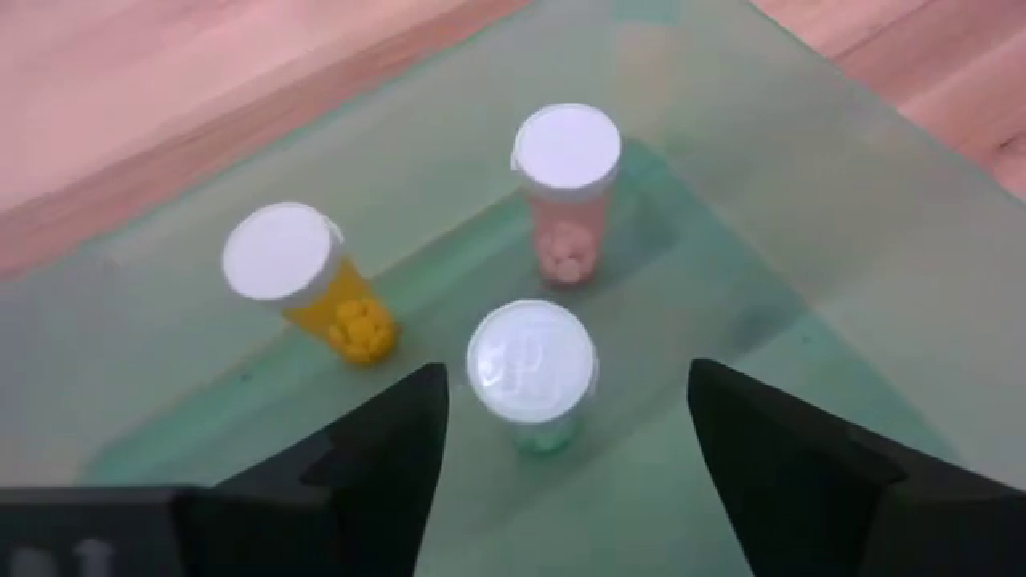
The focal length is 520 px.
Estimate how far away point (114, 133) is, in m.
0.237
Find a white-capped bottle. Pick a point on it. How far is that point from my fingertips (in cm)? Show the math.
Where the fingertips would meet: at (565, 384), depth ~ 11.0 cm
White-capped bottle: at (533, 367), depth ~ 11.2 cm
Ahead = object depth - fingertip depth = 11.2 - 11.0 = 0.2 cm
Right of the fingertips ~ -0.7 cm
Down from the fingertips ~ -0.3 cm
Straight-line distance = sqrt(ahead**2 + right**2 + down**2) = sqrt(0.2**2 + (-0.7)**2 + (-0.3)**2) = 0.8 cm
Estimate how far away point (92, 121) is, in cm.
24.2
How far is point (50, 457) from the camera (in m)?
0.177
